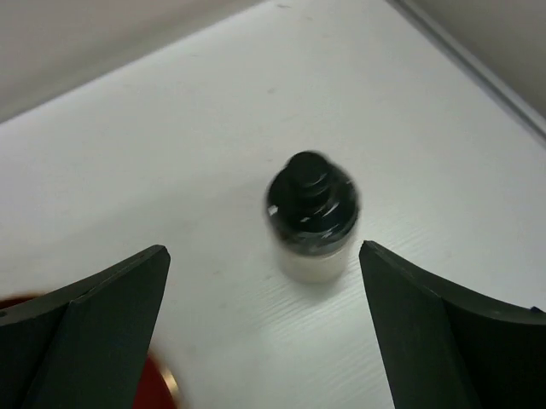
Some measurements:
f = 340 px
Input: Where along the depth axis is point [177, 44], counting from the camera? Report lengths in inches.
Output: about 16.7 inches
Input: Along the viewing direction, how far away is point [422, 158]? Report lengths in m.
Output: about 0.323 meters
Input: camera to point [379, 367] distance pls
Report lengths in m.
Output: about 0.257 meters
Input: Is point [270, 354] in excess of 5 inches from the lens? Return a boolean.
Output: true
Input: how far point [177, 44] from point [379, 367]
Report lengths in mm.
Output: about 423 millimeters
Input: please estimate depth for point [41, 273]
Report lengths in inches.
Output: about 12.6 inches
